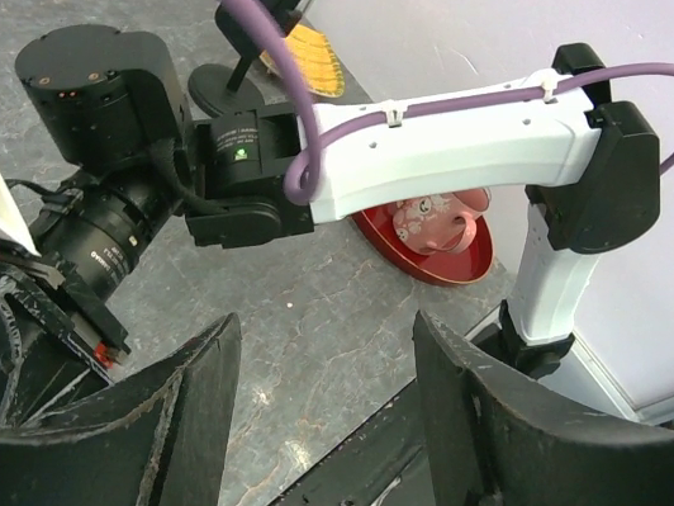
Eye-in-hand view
distance camera to the spot at [546, 195] (m):
0.38
which farther the spot at [134, 118] vs the spot at [592, 297]:
spot at [592, 297]
the spot at [507, 57] depth (m):
0.82
sensor-to-spot at [197, 83] distance (m):
0.66
depth at the spot at [223, 118] (m):
0.32
sensor-to-spot at [541, 259] distance (m):
0.44
